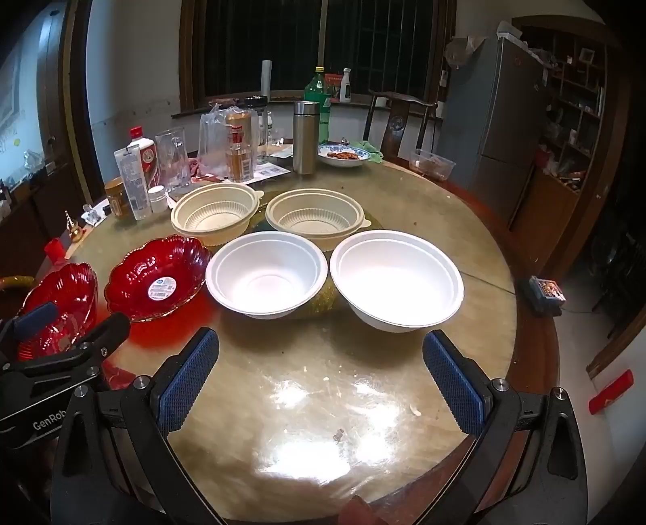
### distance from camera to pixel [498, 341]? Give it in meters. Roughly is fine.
Pixel [498, 341] lies at roughly 0.28 m from the camera.

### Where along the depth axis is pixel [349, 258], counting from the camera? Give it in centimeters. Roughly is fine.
From the lens, pixel [349, 258] is about 29 cm away.

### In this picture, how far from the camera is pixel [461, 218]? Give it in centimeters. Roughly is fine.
The range from the camera to pixel [461, 218] is 54 cm.

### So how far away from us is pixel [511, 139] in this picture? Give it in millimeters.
From the lens, pixel [511, 139] is about 1038 mm away.

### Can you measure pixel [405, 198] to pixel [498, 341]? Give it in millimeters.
Pixel [405, 198] and pixel [498, 341] are 411 mm apart.

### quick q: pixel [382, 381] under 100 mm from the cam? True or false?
false

